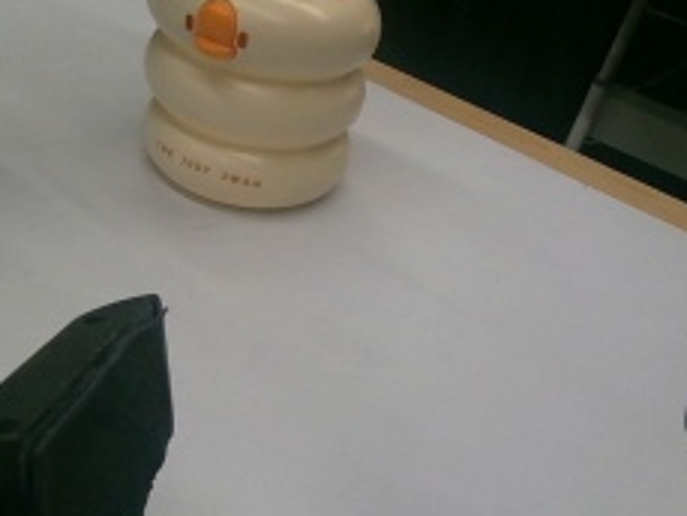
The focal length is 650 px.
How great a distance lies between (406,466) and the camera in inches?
8.37

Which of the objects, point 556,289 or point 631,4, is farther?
point 631,4

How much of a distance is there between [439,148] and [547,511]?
26.0 centimetres

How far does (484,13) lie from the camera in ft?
5.67

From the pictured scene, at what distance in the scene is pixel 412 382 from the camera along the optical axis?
245 millimetres

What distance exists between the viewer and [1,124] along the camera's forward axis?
33.0 centimetres

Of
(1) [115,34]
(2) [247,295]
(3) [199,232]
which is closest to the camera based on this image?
(2) [247,295]

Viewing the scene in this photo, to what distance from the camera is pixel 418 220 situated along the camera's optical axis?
34.2cm

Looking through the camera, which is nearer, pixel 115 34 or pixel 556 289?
pixel 556 289

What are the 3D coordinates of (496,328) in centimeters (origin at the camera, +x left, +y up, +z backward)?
(-6.7, -3.1, -28.2)

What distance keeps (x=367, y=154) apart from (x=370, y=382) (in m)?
0.18

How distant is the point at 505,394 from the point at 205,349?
0.12 meters

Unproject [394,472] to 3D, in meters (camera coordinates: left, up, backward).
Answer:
(-0.017, -0.070, -0.210)

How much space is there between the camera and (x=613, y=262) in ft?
1.15

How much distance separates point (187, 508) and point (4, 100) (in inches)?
10.29

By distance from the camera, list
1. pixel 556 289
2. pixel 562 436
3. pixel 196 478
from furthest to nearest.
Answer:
pixel 556 289
pixel 562 436
pixel 196 478

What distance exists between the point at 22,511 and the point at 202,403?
15.9cm

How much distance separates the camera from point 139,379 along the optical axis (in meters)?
0.08

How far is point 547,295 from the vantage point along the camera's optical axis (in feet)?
1.02

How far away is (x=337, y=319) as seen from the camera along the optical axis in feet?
0.87

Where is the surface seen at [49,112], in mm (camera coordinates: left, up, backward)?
(153, 76, -349)

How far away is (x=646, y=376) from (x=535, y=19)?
1.57m
